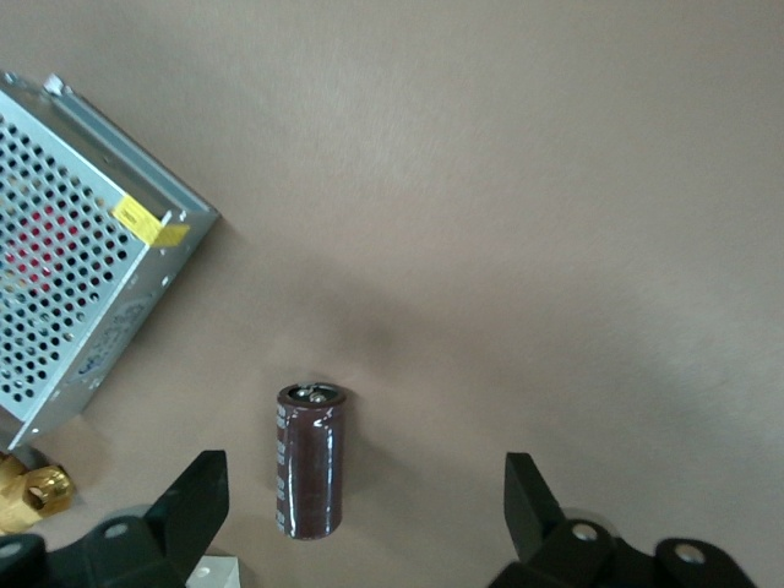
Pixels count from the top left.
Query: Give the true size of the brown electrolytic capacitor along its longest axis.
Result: ~6.6 cm
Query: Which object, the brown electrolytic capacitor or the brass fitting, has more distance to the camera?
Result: the brass fitting
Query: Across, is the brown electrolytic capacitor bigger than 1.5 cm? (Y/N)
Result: Y
